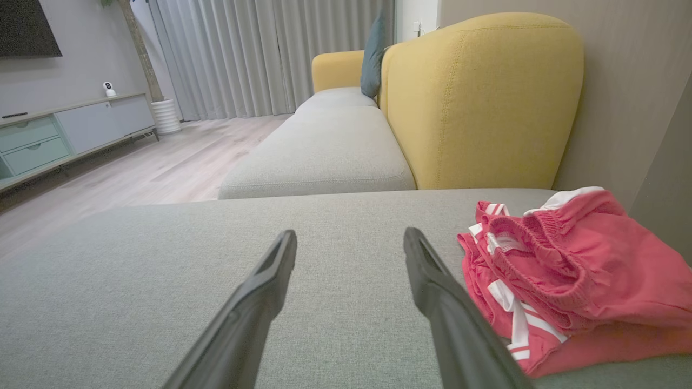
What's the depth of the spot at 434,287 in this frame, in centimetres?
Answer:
8
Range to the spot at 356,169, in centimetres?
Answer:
73
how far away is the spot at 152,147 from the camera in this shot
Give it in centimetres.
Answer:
266
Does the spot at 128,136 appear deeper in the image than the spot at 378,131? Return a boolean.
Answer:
True
